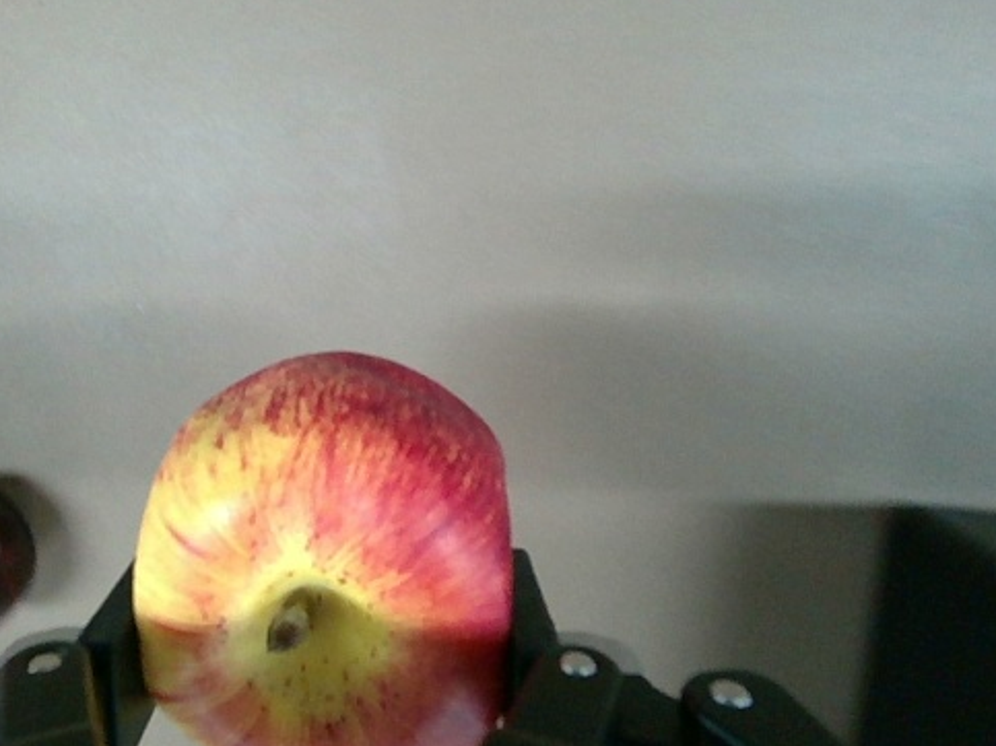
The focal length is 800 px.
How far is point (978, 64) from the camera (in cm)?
27.5
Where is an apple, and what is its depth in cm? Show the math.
Location: (322, 569)
Endpoints: (135, 573), (510, 573)
Apparent span = 510 − 135 = 375 px
True span ≈ 5.9 cm
Distance = focal length × true span / apparent span = 800 × 5.9 / 375 = 12.6 cm
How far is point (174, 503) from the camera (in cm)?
12.2
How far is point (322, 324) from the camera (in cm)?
31.8
